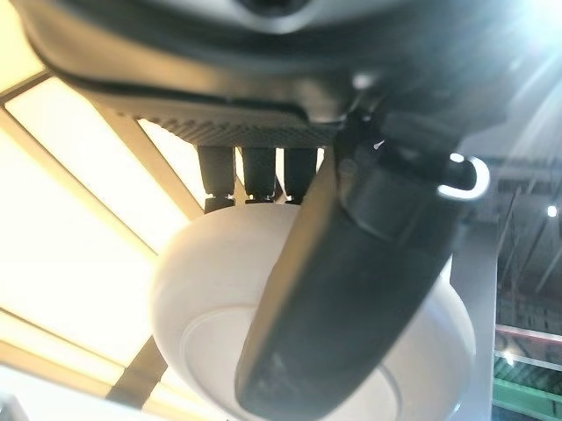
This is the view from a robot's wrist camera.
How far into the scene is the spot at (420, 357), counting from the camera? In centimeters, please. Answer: 10.3 centimeters
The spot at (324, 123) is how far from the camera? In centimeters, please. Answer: 6.0 centimeters
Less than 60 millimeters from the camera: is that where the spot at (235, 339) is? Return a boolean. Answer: false
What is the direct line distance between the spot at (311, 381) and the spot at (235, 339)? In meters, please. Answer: 0.039 meters
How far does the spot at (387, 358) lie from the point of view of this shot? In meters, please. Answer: 0.103 meters
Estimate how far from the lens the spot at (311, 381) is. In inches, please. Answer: 3.1 inches
